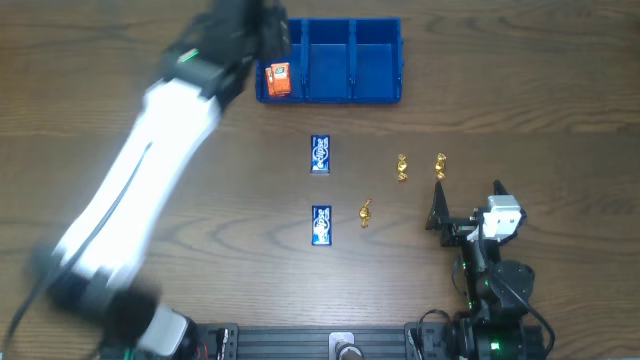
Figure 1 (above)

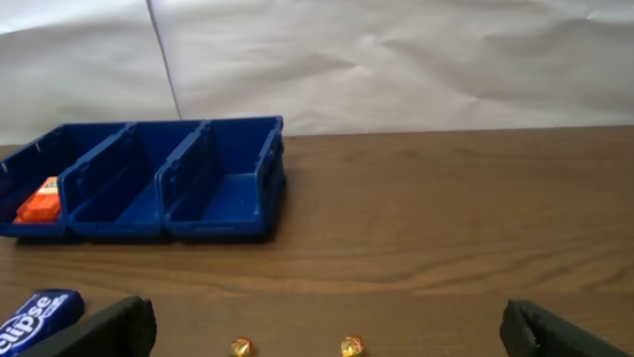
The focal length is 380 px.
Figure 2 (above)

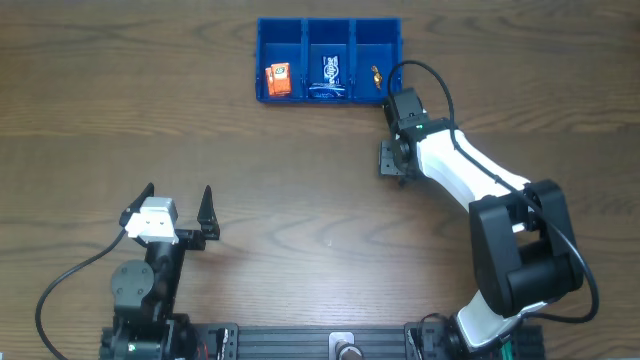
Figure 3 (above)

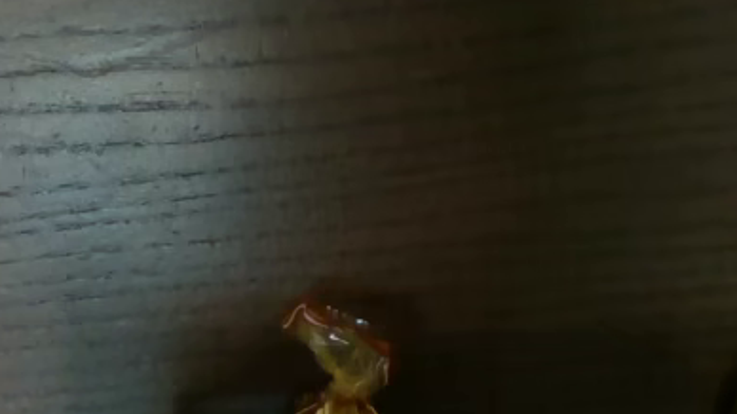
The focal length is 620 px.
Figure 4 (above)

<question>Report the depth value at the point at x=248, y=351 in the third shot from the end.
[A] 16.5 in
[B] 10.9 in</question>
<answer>[B]</answer>
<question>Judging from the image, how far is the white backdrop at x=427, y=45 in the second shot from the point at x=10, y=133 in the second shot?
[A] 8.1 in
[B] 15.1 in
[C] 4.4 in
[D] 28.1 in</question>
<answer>[D]</answer>
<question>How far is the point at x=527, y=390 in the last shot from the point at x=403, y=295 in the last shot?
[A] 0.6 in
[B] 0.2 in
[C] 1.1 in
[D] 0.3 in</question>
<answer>[C]</answer>
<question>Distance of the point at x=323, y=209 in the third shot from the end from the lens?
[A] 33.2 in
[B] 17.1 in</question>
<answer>[B]</answer>
